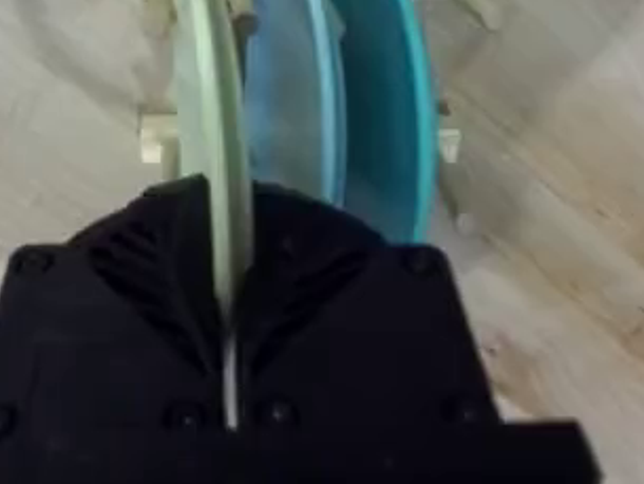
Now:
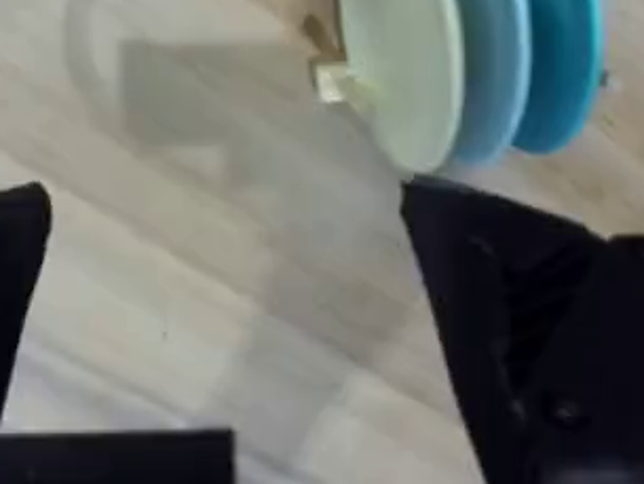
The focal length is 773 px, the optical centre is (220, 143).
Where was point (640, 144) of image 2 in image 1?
[632, 239]
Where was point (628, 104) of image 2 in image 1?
[624, 195]
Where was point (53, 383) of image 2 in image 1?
out of view
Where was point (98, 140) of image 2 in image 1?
out of view
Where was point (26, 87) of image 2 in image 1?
out of view
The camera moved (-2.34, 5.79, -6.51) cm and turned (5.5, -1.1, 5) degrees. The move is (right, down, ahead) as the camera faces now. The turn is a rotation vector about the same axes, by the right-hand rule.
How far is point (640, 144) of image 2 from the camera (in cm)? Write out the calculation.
In image 1: (632, 239)
Lens distortion: small
Without the rotation = (632, 239) rotated by (-5.5, 1.1, -5) degrees = (668, 279)
Disparity in y = 279 − 144 = 135 px
Pixels from centre = 279 − 143 = 136 px
Depth = (focal length × move down − pixels from centre × move ahead) / disparity = (773 × 5.79 − 136 × (-6.51)) / 135 = (4475.67 − (-885.36)) / 135 = 5361.03 / 135 = 39.7 cm
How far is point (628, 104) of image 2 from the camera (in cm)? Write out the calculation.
In image 1: (624, 195)
Lens distortion: small
Without the rotation = (624, 195) rotated by (-5.5, 1.1, -5) degrees = (653, 234)
Disparity in y = 234 − 104 = 130 px
Pixels from centre = 234 − 143 = 91 px
Depth = (focal length × move down − pixels from centre × move ahead) / disparity = (773 × 5.79 − 91 × (-6.51)) / 130 = (4475.67 − (-592.41)) / 130 = 5068.08 / 130 = 39.0 cm
